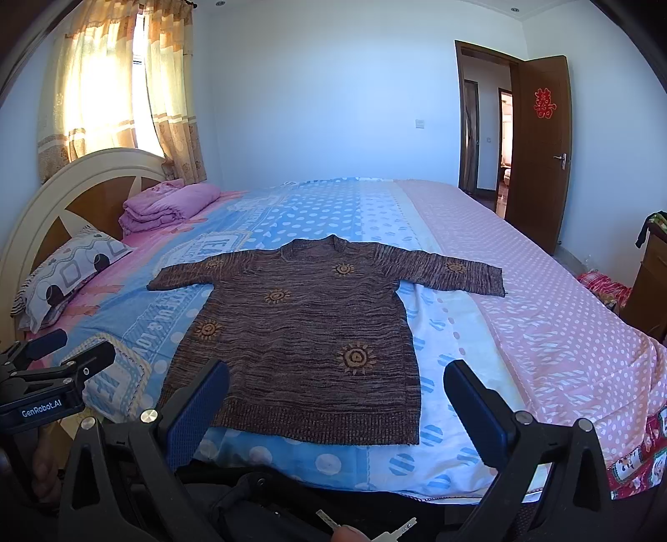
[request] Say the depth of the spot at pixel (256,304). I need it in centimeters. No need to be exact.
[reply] The spot at pixel (256,304) sits about 48 cm away.
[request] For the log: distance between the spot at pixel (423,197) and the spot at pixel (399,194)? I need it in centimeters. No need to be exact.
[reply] The distance is about 12 cm.
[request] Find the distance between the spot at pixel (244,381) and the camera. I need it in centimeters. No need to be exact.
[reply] I'd estimate 33 cm.
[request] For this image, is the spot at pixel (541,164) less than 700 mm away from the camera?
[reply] No
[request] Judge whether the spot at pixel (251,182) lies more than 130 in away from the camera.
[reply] No
